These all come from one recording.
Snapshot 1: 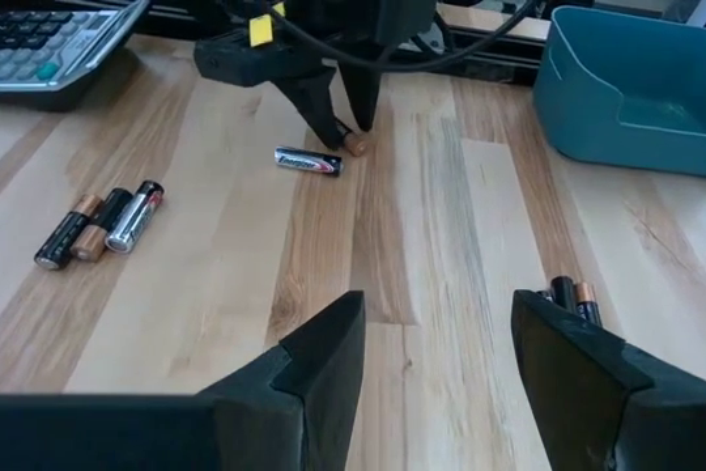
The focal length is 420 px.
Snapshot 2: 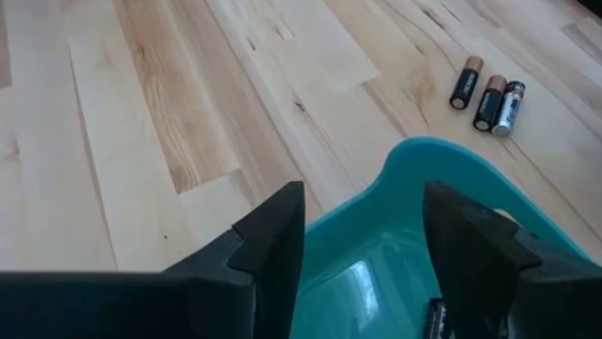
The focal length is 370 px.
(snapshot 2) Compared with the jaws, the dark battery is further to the right in the image.
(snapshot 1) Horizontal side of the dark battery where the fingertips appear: right
